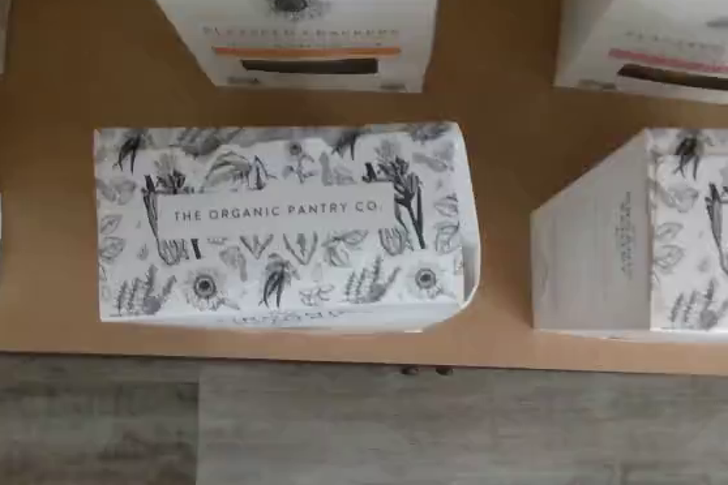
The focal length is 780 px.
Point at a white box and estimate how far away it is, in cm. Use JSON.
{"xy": [236, 227], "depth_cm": 25.1}
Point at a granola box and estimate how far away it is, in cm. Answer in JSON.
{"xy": [630, 243], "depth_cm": 26.5}
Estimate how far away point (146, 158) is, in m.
0.256
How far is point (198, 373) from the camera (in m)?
0.507
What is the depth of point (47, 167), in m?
0.449
